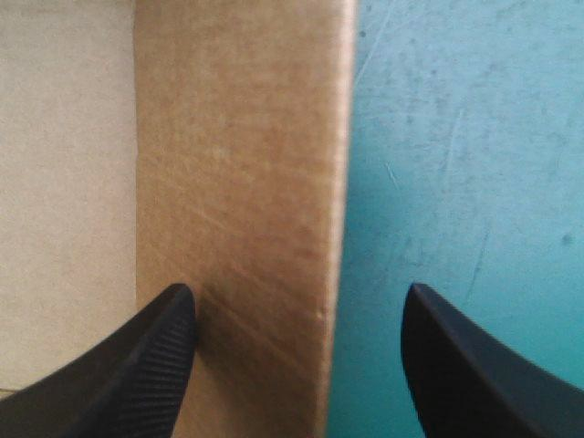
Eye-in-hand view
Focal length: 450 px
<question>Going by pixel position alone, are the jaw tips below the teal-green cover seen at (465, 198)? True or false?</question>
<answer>true</answer>
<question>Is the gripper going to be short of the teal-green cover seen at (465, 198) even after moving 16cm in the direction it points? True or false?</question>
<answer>false</answer>
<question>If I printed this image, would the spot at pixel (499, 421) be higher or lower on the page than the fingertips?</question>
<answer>lower</answer>
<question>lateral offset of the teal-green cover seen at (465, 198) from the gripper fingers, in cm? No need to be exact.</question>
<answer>right by 7</answer>
